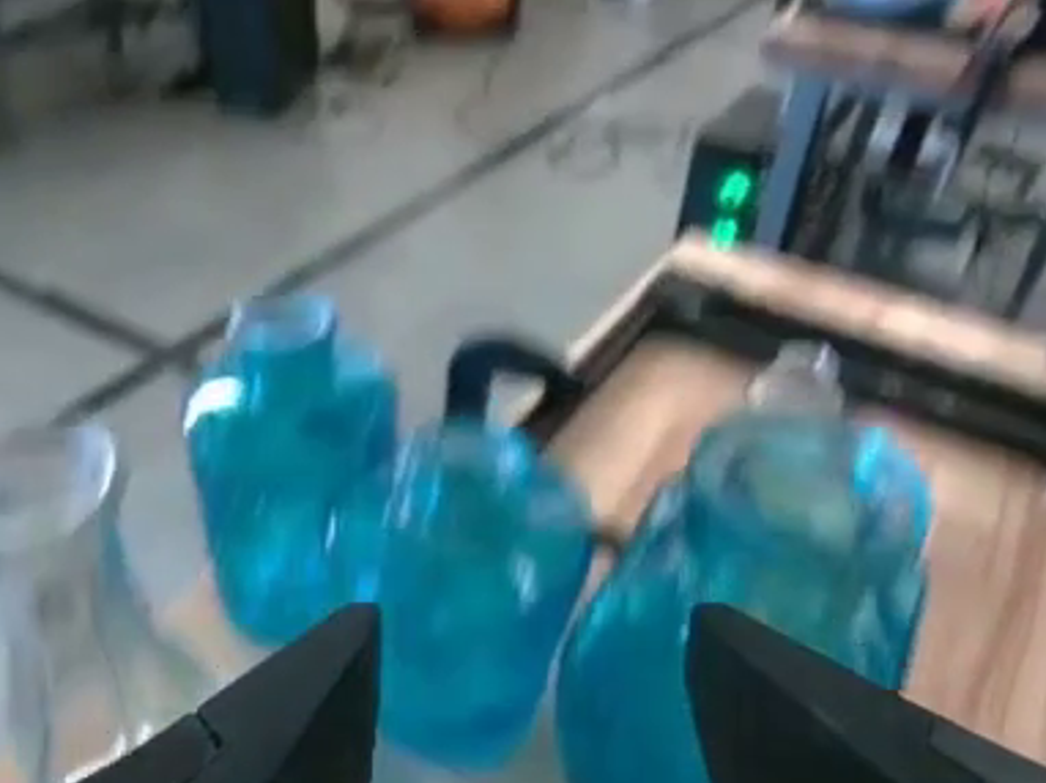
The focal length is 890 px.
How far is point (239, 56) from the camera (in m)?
3.34
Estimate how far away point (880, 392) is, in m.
0.66
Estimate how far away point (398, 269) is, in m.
2.58
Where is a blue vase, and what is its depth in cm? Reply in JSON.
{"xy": [291, 403], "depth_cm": 24.5}
